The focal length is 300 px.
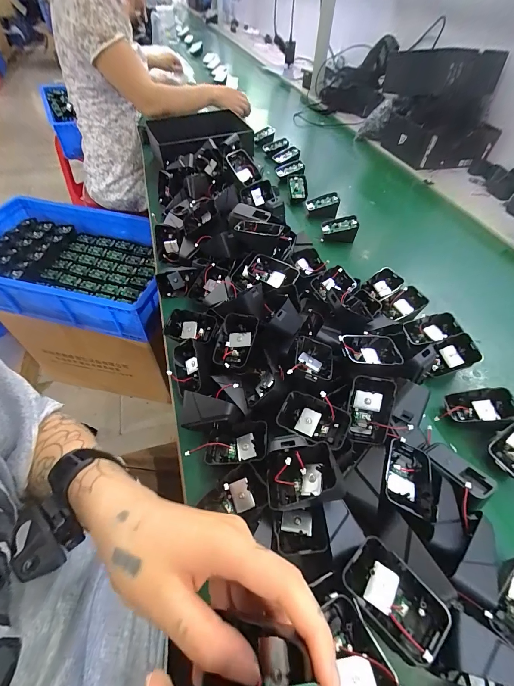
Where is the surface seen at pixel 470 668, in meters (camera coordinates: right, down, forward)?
(0.148, 0.225, 0.208)

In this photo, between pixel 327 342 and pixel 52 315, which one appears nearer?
pixel 327 342

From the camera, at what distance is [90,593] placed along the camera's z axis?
0.857 ft

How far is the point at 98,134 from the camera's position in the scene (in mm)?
997

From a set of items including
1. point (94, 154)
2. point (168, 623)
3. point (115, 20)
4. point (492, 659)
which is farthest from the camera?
point (94, 154)

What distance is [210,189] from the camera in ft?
1.939

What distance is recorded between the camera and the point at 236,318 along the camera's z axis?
0.377 metres

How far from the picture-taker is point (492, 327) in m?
0.684

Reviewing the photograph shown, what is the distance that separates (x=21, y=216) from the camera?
1033 millimetres

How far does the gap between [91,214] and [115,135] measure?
0.272m

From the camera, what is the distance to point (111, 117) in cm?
96.7

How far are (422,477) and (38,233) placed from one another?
1.230 meters

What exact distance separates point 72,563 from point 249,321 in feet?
0.995

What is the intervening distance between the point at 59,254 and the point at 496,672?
121.8 centimetres

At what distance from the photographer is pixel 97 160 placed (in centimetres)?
103.9

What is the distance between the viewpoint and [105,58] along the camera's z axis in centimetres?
85.1

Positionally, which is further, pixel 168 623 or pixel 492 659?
pixel 492 659

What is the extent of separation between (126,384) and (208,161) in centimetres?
79.1

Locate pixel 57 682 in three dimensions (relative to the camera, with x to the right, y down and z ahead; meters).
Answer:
(-0.144, 0.245, 0.217)

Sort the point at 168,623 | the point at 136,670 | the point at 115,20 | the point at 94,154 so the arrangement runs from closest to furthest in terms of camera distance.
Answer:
1. the point at 168,623
2. the point at 136,670
3. the point at 115,20
4. the point at 94,154

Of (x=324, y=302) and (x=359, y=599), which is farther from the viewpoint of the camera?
(x=324, y=302)

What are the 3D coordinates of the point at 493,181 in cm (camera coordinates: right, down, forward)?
(64.8, -44.4, 82.5)

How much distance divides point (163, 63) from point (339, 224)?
1396 millimetres
